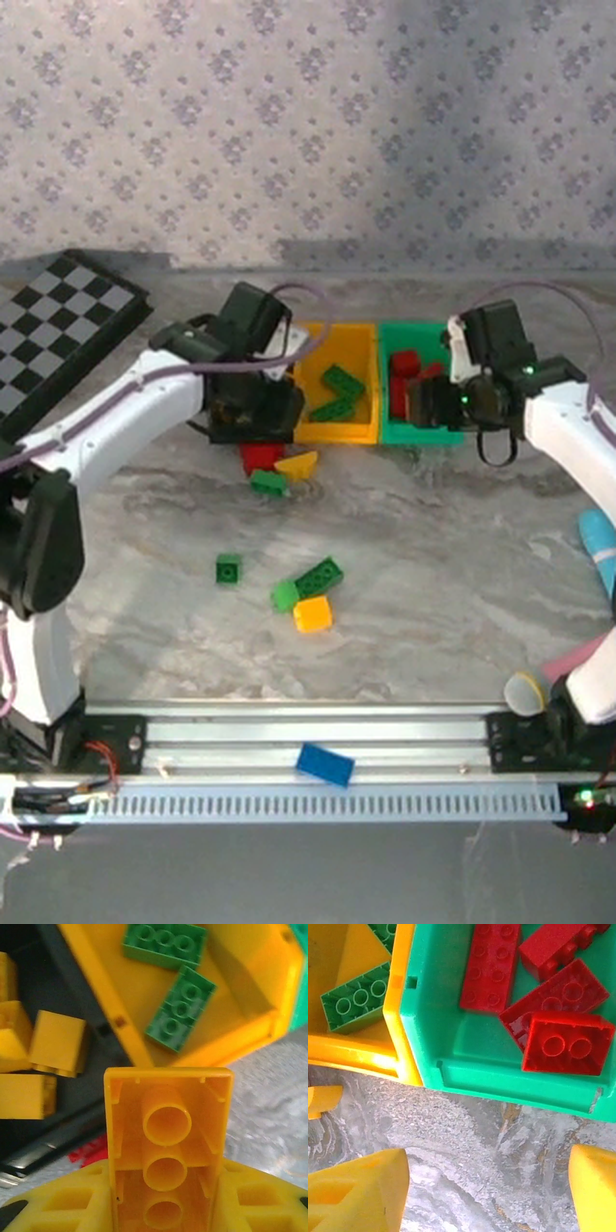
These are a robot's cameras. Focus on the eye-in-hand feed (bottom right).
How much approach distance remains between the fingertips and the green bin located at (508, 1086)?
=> 8.2 centimetres
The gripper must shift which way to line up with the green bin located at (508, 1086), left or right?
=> Right
